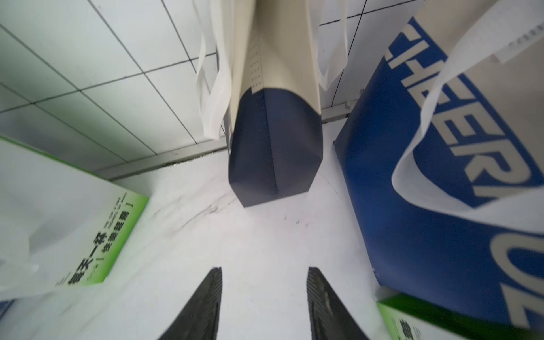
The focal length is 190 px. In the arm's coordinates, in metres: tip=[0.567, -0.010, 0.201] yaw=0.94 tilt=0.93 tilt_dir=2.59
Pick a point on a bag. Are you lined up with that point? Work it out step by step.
Bag: at (448, 207)
Spot straight below the gripper: (278, 274)
Error right in the image: about 0.115 m
Error up in the image: about 0.038 m
Image right, in the arm's axes = (cos(yaw), sin(yaw)) = (cos(0.94), sin(0.94)) = (0.590, 0.808)
Image up, in the arm's axes = (-sin(yaw), cos(yaw)) = (-0.808, 0.590)
Move = error right * image right + error up * image up = 0.115 * (0.590, 0.808) + 0.038 * (-0.808, 0.590) = (0.037, 0.115) m
Goal = tip + move = (0.567, -0.010) + (0.037, 0.115) = (0.604, 0.105) m
Length of the move = sqrt(0.037^2 + 0.115^2) = 0.121 m
Lined up (within 0.02 m)? 0.121 >= 0.02, so no
